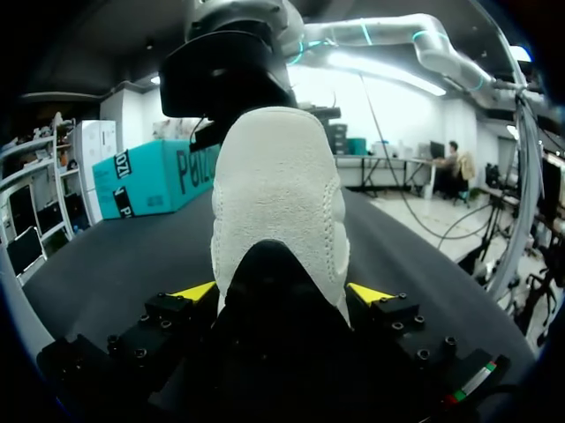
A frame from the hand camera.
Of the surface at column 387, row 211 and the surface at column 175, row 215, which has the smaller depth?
surface at column 175, row 215
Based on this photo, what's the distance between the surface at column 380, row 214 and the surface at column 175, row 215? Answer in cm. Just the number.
38.6
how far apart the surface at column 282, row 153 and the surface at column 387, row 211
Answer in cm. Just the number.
271.6
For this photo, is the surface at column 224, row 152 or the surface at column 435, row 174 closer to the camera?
surface at column 224, row 152
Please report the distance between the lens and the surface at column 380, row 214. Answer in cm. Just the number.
28.0
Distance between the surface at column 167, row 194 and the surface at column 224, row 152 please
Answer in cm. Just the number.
31.7
